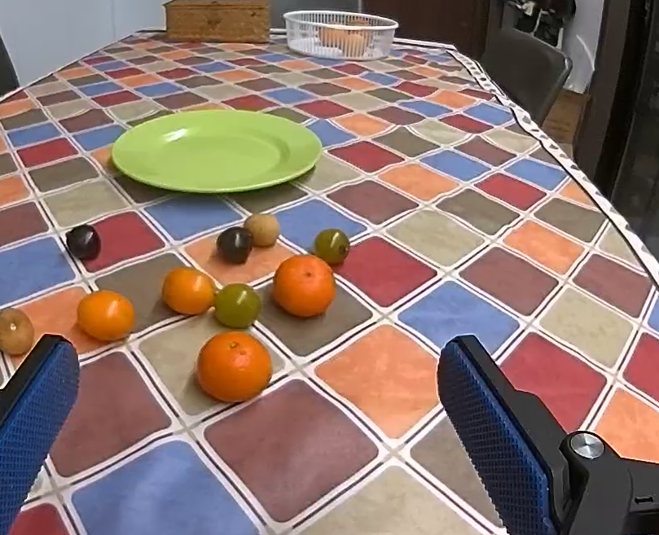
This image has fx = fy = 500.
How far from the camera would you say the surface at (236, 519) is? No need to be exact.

About 8 inches from the camera.

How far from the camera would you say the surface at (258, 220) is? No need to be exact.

About 15 inches from the camera.

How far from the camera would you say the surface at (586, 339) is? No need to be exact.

About 13 inches from the camera.

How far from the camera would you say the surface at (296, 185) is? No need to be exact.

About 19 inches from the camera.

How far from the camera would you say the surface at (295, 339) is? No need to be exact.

About 12 inches from the camera.

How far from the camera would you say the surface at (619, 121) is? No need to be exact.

About 71 inches from the camera.

